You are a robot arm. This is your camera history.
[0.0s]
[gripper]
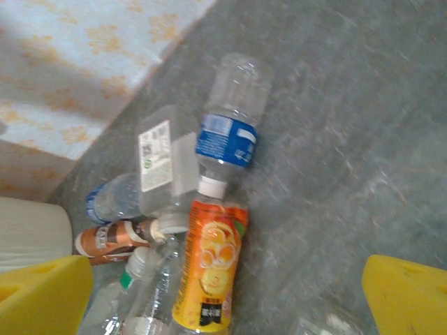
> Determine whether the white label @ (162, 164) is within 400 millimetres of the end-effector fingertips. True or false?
true
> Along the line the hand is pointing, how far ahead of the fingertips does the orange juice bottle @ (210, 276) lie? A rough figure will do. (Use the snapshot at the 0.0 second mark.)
Around 125 millimetres to go.
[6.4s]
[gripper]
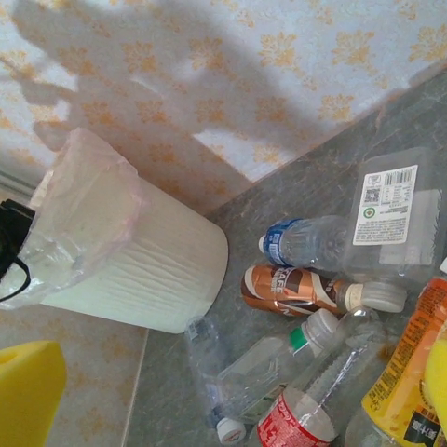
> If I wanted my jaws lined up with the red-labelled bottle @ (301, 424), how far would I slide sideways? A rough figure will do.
I'd say 52 millimetres right.
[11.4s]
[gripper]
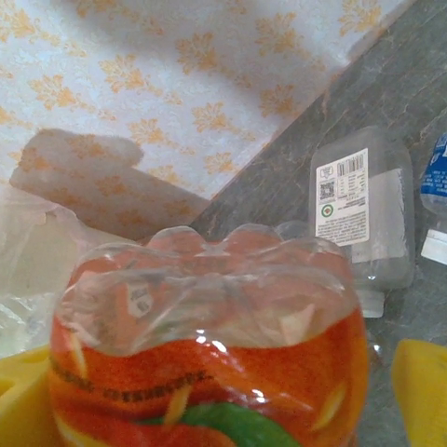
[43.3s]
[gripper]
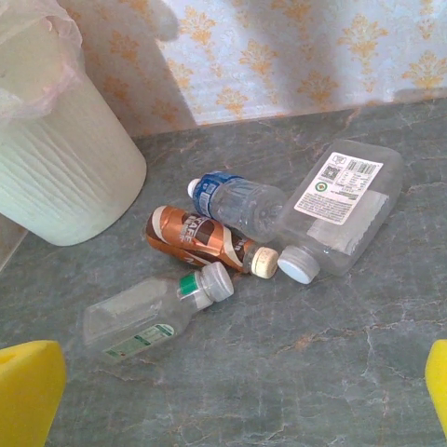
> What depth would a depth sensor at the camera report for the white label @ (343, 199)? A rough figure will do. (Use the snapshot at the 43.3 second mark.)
It's roughly 366 millimetres from the lens.
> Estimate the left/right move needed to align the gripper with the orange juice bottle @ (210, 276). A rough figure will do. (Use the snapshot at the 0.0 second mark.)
Around 17 millimetres left.
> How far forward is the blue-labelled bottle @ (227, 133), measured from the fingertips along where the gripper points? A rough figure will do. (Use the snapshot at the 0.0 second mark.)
Around 206 millimetres forward.
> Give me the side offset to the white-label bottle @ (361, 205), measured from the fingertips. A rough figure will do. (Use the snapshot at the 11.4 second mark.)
Something like 99 millimetres right.
